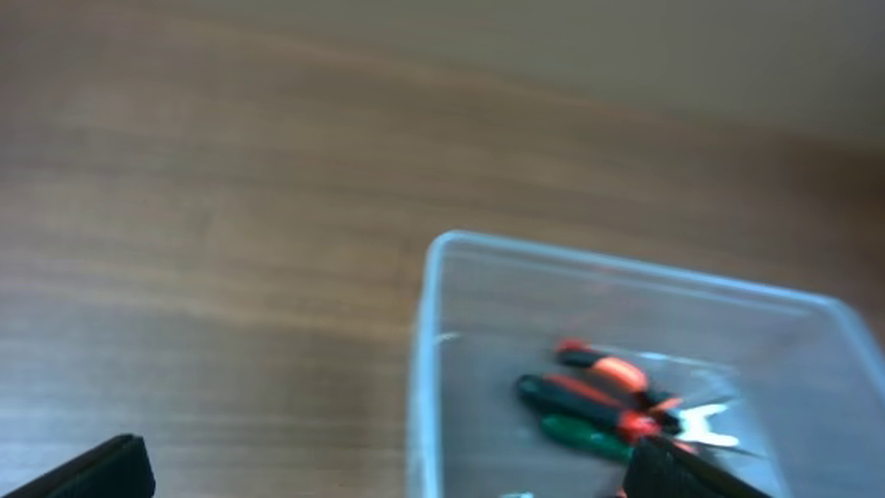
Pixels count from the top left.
Query: what's the forward distance to the container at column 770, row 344 from the fingertips along the approach axis
Result: Close to 10.6 in.
Query: State whether the container appears left or right of the gripper.
Result: Confirmed: right.
